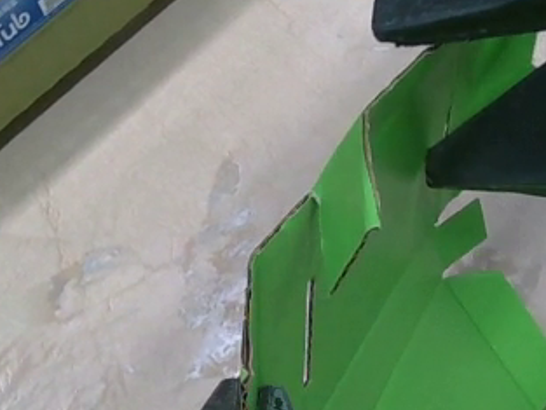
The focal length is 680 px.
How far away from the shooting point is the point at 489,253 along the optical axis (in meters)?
0.332

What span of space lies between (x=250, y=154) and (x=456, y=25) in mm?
221

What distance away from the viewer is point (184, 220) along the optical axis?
0.350 m

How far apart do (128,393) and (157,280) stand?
0.057 metres

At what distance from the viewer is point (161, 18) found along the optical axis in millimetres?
407

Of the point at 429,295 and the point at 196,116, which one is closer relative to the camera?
the point at 429,295

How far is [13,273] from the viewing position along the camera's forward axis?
34.3cm

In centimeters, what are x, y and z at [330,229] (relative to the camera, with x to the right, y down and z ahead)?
(1.3, 0.6, 15.7)

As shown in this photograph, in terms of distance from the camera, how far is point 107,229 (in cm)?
35.1

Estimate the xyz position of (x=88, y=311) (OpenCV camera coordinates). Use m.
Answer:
(-0.091, 0.052, 0.332)

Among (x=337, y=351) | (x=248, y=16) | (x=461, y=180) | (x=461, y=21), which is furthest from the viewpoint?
(x=248, y=16)

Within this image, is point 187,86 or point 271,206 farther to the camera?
point 187,86

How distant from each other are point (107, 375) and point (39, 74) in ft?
0.500

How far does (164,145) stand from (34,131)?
0.240 ft

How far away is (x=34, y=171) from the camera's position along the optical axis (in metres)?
0.368

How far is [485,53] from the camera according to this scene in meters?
0.224

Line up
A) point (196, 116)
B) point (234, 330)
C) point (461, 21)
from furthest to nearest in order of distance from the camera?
point (196, 116) > point (234, 330) > point (461, 21)

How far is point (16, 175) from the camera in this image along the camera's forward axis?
14.48 inches

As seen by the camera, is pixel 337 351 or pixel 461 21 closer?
pixel 461 21

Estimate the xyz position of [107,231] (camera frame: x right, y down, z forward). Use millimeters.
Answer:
(-84, 14, 350)

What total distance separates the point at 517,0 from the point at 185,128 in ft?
0.824

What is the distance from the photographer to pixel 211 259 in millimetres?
340

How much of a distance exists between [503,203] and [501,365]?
0.305ft
